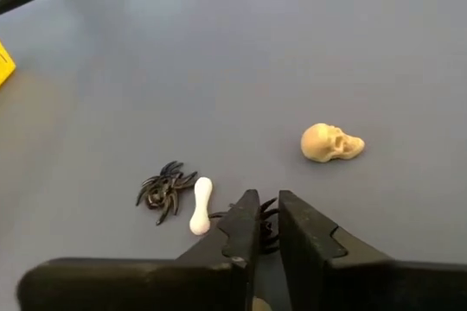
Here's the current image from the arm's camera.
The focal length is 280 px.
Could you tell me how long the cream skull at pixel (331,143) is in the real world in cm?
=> 2.5 centimeters
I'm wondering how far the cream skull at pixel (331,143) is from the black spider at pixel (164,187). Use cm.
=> 7.8 centimeters
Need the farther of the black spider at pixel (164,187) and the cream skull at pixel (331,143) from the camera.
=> the black spider
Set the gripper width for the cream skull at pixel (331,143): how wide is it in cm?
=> 1.4 centimeters
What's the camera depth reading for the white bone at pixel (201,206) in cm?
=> 12.2 centimeters
